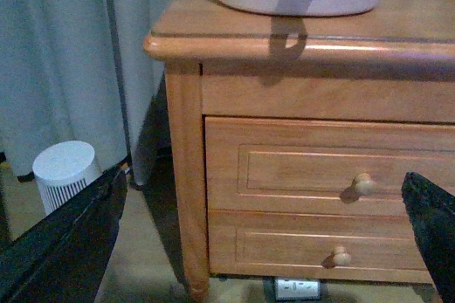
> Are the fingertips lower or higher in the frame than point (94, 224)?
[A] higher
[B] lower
A
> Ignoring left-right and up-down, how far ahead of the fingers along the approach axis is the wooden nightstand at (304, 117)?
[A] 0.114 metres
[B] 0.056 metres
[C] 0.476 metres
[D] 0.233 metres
D
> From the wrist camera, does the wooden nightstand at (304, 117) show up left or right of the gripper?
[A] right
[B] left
A
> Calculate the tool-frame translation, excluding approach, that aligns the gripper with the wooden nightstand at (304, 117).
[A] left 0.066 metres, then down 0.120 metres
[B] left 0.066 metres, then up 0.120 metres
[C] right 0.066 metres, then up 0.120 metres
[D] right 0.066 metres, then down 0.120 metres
D
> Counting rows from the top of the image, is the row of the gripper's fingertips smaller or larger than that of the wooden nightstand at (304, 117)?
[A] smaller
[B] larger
B
